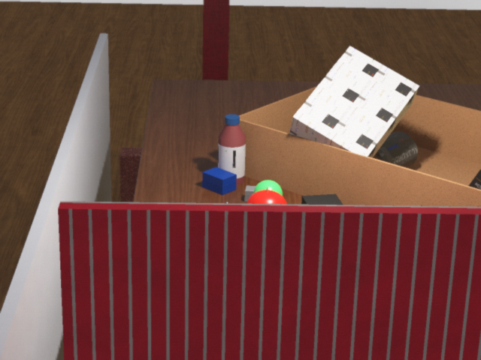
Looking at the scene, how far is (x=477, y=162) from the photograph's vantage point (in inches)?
96.57

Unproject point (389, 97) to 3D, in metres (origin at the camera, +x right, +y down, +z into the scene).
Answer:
(0.297, -0.165, 2.249)

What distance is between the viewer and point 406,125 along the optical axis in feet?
8.343

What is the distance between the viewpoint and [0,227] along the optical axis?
375.5 centimetres

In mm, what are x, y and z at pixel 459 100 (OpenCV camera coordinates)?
(555, -201, 2864)

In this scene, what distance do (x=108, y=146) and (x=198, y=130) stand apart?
0.466 meters

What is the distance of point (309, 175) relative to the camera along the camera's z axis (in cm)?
224.8

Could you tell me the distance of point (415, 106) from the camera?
2.513 metres

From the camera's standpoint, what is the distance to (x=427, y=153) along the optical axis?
2.502 metres

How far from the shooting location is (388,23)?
20.985ft

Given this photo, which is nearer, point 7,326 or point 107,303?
point 107,303

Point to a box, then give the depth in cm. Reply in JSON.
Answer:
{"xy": [355, 105], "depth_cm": 223.1}

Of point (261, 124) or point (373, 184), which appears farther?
point (261, 124)

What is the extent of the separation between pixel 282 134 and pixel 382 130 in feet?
0.655

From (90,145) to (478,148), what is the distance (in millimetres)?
857

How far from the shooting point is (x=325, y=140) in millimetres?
2198

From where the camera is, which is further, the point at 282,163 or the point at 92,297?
the point at 282,163

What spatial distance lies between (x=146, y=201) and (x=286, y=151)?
29.9cm
